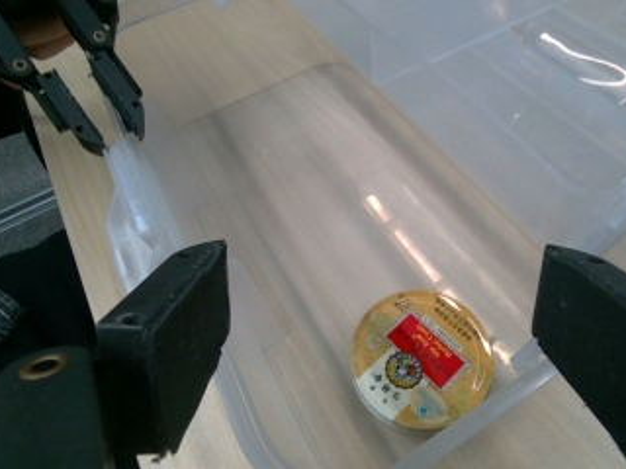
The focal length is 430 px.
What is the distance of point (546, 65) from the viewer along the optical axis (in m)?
0.343

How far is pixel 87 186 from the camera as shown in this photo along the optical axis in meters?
0.345

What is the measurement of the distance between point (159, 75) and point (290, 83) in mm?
133

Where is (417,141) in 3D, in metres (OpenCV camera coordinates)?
(0.080, -0.071, 0.318)

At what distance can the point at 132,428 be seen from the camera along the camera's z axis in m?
0.066

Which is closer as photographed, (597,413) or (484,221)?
(597,413)

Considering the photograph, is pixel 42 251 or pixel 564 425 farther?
pixel 42 251

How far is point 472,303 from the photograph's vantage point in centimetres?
24.2

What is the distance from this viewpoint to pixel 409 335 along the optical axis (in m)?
0.210

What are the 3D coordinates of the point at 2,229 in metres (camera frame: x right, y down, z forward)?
(-0.856, -0.014, 1.227)

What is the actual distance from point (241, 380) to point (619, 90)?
0.348 meters

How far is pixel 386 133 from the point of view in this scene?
0.328 m

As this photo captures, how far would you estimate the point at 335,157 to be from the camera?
1.057ft

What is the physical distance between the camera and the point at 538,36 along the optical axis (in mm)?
365

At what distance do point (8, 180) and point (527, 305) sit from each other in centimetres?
152.2

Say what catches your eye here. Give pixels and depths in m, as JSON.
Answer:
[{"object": "red label", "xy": [421, 358], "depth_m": 0.202}]

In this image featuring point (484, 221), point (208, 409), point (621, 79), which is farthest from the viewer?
point (621, 79)

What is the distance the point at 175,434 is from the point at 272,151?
11.12 inches
